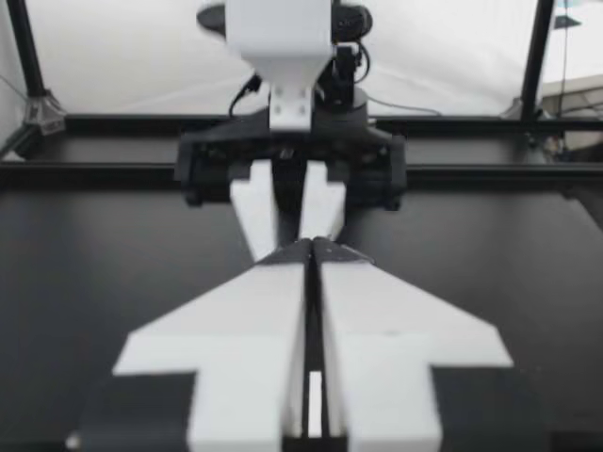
Can you tell how far pixel (42,420) is from the camera?
446 mm.
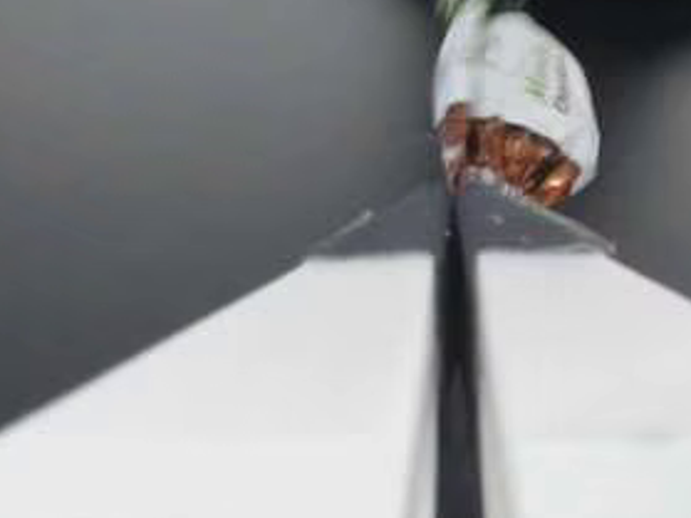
Can you tell how far pixel (53,355) is from the camera?
434 mm.
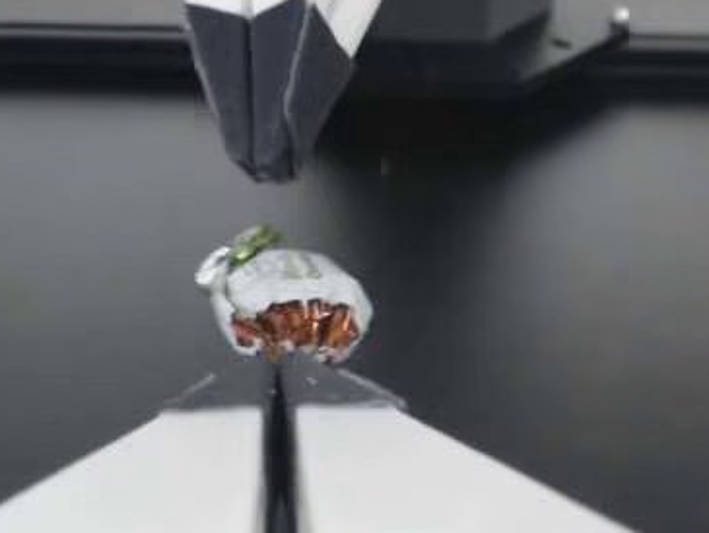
Can you tell how far pixel (406,284) is from the camera?
500 mm.
